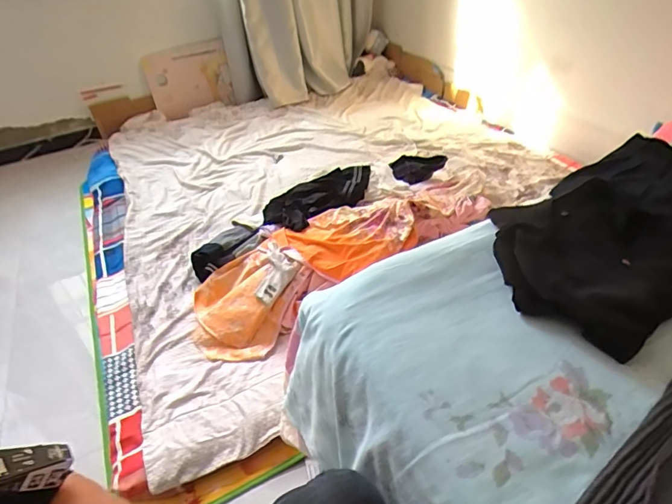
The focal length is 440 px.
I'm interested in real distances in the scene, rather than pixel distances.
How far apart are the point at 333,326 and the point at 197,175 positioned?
62.28 inches

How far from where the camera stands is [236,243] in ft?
4.482

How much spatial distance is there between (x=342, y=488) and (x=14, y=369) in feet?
5.226

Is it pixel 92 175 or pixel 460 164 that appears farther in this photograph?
pixel 92 175

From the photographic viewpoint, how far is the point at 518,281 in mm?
640

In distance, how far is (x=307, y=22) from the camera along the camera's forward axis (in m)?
2.627

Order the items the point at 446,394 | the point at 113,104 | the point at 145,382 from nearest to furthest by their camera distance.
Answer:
the point at 446,394 → the point at 145,382 → the point at 113,104

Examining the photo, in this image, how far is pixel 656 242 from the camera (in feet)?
2.148

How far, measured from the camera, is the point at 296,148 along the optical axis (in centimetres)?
204.6

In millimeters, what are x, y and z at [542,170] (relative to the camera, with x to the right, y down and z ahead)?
(799, -317, 1699)

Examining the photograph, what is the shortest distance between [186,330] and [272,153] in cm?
105.3

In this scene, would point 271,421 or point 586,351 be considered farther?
point 271,421

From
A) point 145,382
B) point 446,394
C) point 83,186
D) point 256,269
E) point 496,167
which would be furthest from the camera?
point 83,186

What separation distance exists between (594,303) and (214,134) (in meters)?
1.949

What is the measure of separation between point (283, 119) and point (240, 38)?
1.896 feet

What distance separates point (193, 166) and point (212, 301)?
102.1 centimetres

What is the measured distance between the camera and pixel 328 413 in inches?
25.83

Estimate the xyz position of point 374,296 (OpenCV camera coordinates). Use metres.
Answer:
(0.057, 0.067, 0.657)

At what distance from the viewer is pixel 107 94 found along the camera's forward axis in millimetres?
2249

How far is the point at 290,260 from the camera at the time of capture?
121.9cm

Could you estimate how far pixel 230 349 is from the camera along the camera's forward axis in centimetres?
117.9

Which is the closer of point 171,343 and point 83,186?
point 171,343

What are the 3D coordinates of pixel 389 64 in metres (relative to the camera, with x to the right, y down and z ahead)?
(0.297, -1.033, 2.407)
